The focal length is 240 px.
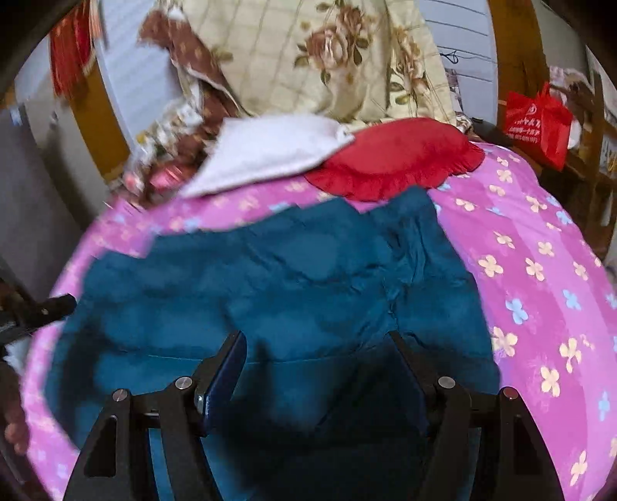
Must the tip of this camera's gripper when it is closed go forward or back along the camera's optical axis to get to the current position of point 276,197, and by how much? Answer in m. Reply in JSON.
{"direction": "forward", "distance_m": 0.319}

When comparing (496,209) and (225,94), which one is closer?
(496,209)

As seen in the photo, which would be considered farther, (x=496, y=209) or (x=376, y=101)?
(x=376, y=101)

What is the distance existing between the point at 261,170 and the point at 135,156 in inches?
26.16

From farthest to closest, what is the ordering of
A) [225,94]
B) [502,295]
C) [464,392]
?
1. [225,94]
2. [502,295]
3. [464,392]

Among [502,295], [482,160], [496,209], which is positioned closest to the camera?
[502,295]

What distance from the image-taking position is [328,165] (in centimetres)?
43.3

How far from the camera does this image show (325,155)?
43.5cm

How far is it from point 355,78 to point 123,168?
98.4 cm

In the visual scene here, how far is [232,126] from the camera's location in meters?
0.63

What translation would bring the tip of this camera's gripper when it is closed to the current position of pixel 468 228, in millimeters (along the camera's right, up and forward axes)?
(237, 105, 167)

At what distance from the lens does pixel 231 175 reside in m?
0.49

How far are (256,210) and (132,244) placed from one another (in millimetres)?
359

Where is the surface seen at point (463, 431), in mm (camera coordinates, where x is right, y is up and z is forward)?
(44, -45, 46)

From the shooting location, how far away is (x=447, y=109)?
0.49 metres

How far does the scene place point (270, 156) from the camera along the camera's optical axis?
18.70 inches

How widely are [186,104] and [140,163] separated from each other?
281 mm

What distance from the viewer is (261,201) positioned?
17.79 inches

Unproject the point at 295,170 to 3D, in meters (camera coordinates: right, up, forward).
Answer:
(-0.031, 0.214, 0.464)

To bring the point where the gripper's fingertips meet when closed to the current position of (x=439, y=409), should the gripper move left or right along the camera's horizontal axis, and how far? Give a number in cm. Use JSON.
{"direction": "right", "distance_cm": 4.2}

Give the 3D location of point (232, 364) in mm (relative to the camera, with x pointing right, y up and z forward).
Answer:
(-34, -39, 94)

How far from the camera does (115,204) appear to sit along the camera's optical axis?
67.0 centimetres

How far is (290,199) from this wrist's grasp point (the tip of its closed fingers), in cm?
35.4

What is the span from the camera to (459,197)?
1.134ft

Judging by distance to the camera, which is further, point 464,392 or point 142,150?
point 142,150

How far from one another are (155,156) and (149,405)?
906mm

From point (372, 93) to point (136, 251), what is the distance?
0.83 meters
